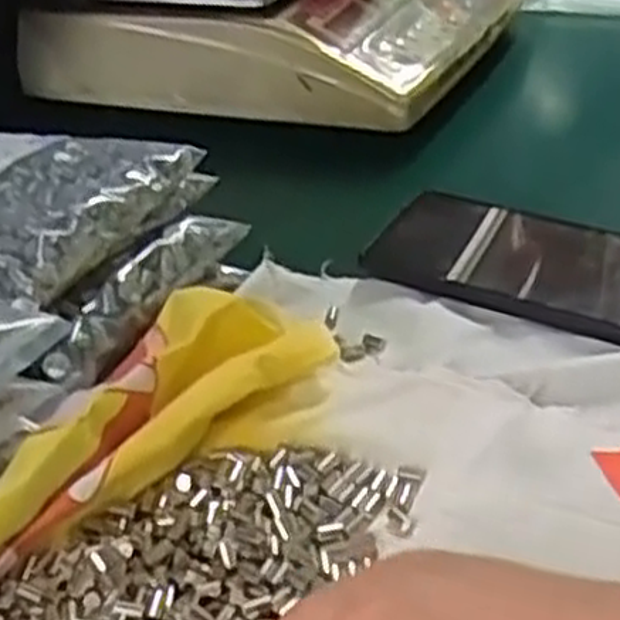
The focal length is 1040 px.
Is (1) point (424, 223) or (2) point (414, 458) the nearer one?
(2) point (414, 458)

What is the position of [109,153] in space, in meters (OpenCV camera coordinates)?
(-0.096, -0.075, 0.498)

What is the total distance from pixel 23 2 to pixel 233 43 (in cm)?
17.5

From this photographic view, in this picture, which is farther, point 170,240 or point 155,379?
point 170,240

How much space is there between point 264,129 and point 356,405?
12.30 inches

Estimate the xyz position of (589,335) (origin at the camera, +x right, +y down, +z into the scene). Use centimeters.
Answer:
(12.9, 1.2, 48.1)

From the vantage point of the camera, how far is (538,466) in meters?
0.42

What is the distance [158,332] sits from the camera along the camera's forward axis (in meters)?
0.47

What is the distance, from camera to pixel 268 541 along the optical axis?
1.307 feet

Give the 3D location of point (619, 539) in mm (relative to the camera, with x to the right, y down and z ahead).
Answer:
(114, 84, 387)

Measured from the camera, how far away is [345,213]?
29.46 inches

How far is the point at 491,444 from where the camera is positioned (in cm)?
42.8

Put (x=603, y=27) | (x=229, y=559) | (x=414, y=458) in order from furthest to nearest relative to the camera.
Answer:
(x=603, y=27) → (x=414, y=458) → (x=229, y=559)

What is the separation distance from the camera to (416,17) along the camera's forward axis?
71.2cm

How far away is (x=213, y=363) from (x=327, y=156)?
0.975 feet

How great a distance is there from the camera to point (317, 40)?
661 millimetres

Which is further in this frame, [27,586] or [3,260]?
[3,260]

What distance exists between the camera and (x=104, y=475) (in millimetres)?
413

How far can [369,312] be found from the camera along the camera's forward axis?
52.2 centimetres

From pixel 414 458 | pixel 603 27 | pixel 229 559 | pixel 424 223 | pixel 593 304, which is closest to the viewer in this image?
pixel 229 559

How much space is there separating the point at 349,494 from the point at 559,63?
0.51 metres

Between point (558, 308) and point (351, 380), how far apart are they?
104mm

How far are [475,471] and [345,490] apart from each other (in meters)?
0.05
